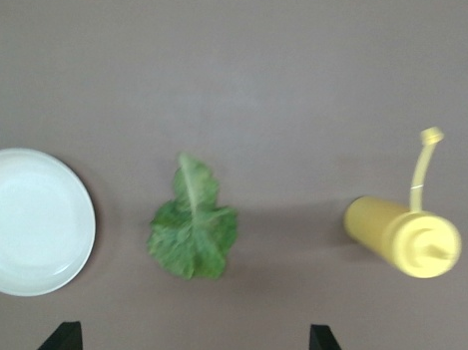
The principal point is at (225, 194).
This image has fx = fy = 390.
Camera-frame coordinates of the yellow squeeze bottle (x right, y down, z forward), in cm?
(17.7, 4.2, 35.4)
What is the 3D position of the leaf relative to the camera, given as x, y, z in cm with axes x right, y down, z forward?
(-4.2, 5.8, 51.3)
